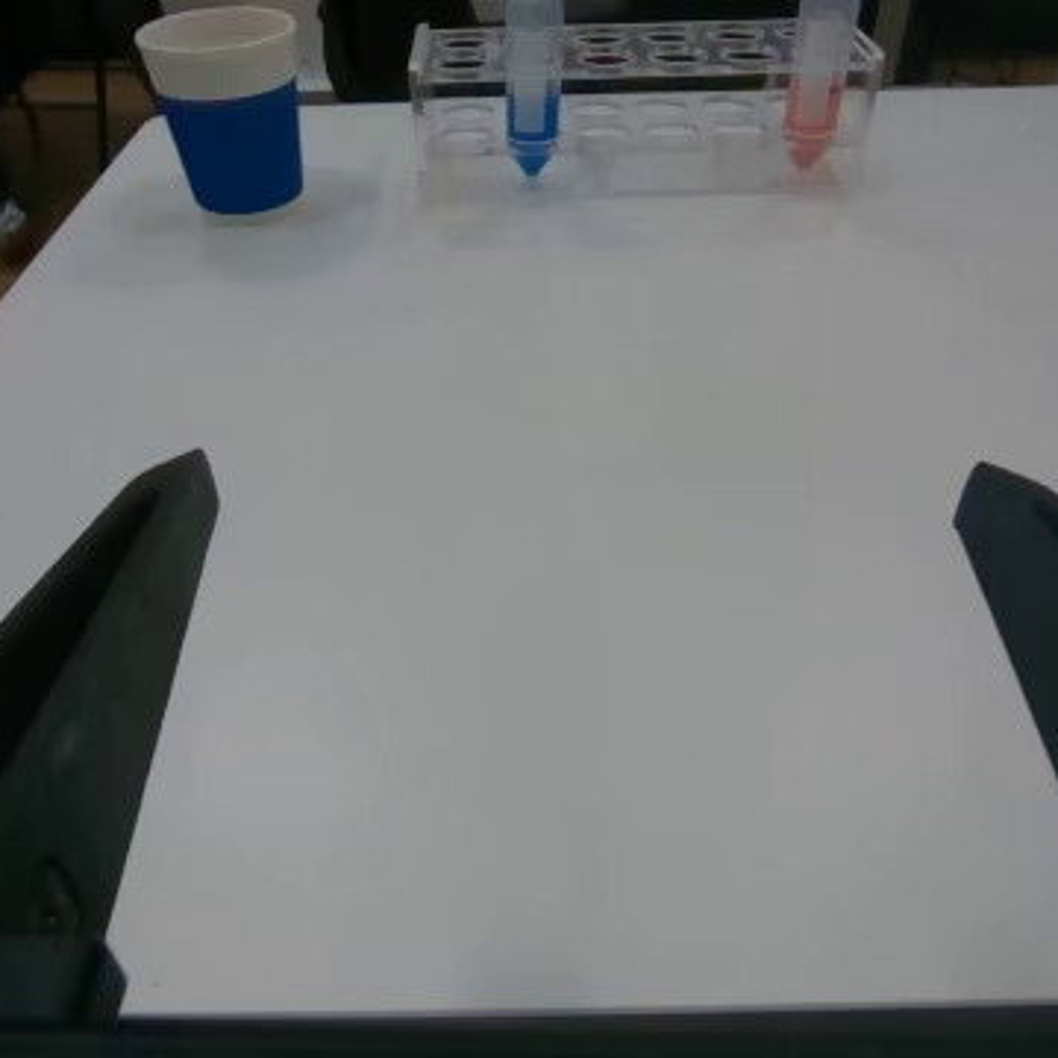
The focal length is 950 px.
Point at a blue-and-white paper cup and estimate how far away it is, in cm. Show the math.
Pixel: (216, 54)
Edge pixels: (165, 118), (297, 103)
Size in the image = √((297 - 165)² + (118 - 103)²) = 133 px
Physical size ≈ 6.5 cm
Distance from the camera = focal length × physical size / size in the image = 950 × 6.5 / 133 = 46.4 cm
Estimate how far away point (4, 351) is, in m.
0.418
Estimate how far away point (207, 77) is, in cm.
44.4
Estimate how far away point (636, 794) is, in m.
0.250
